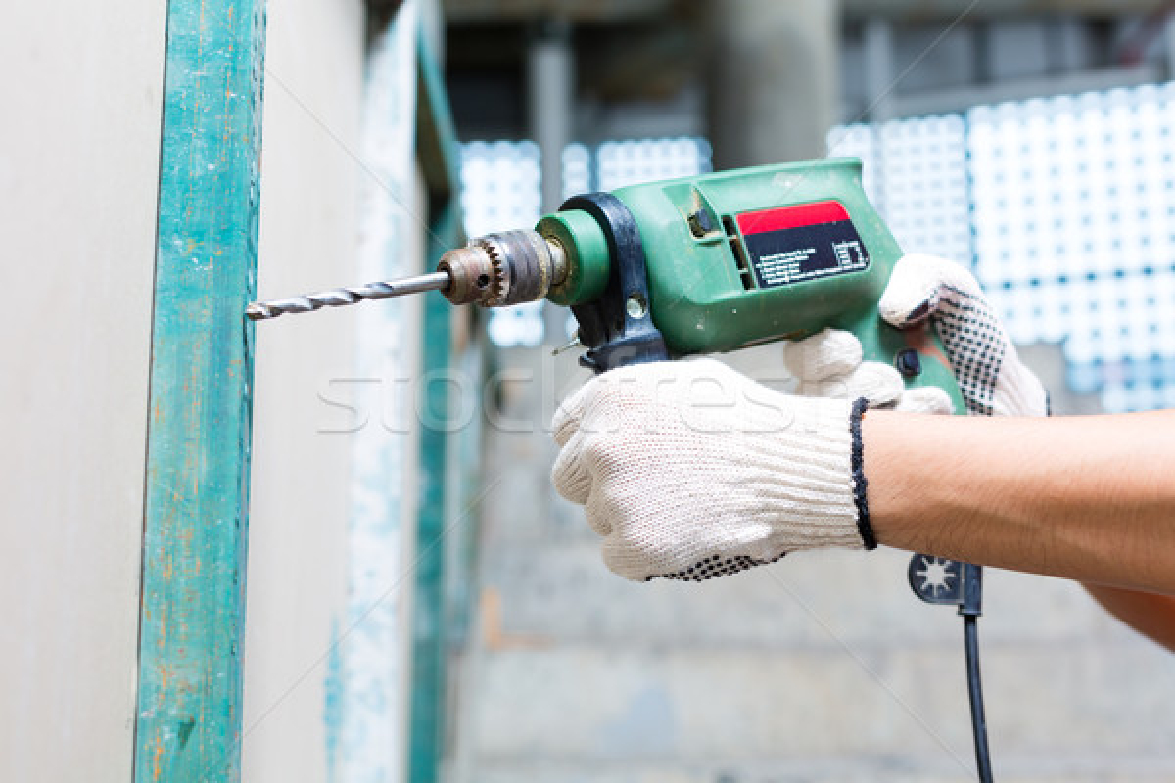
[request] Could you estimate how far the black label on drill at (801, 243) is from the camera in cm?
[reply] 89.5
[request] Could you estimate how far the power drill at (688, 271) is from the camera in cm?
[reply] 85.1
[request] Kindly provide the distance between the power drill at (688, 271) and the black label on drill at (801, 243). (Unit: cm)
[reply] 8.4
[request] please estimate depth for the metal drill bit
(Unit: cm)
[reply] 76.3
